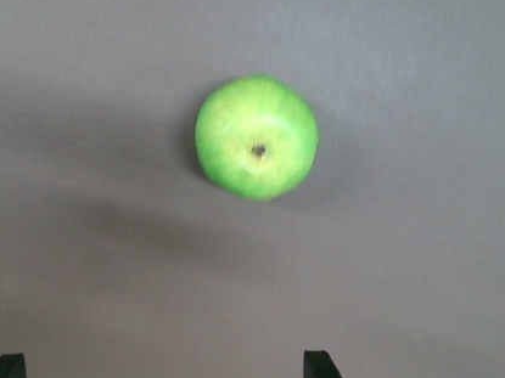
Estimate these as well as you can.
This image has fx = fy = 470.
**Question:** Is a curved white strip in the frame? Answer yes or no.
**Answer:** no

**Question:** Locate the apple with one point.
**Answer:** 257,135

